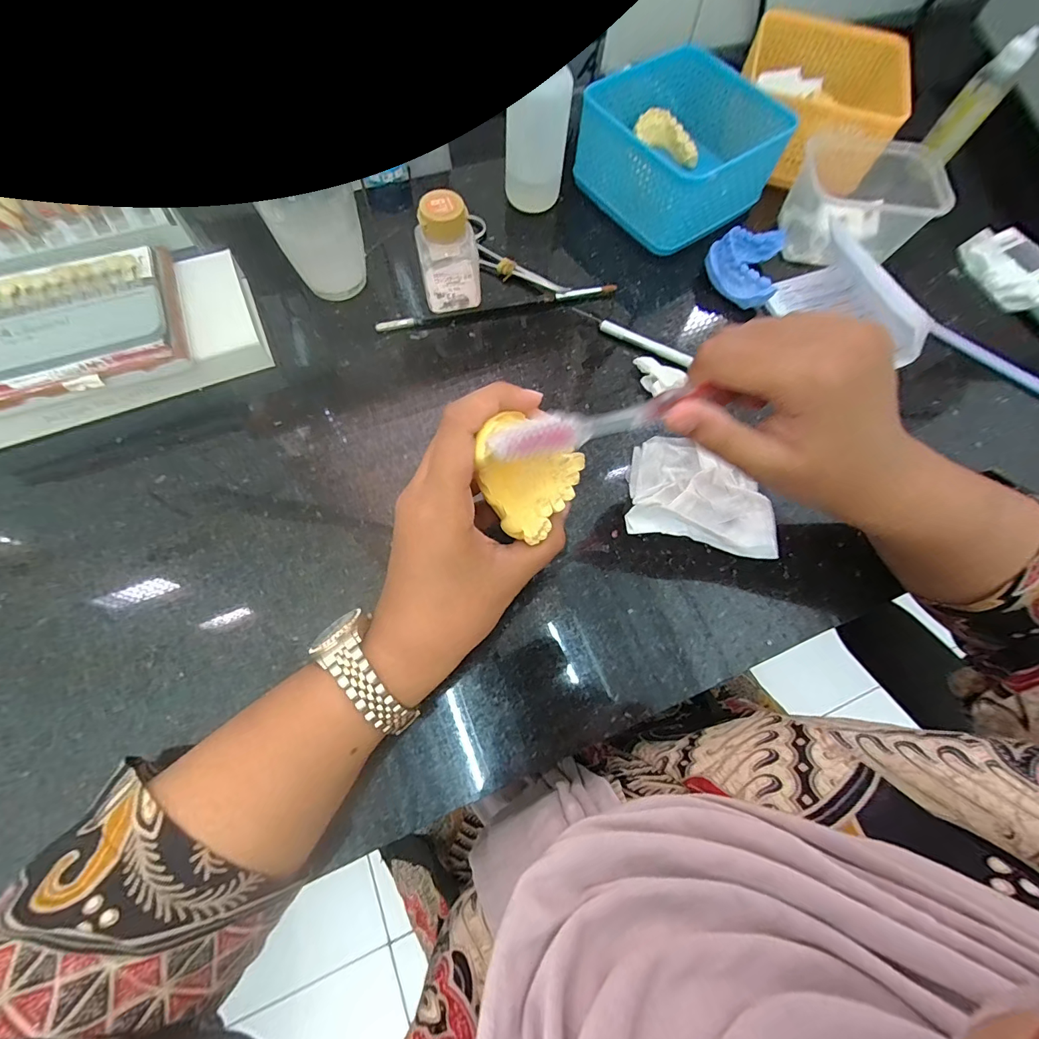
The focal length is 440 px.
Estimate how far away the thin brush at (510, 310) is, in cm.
34.7
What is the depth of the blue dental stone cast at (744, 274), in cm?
35.9
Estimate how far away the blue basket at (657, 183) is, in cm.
37.5
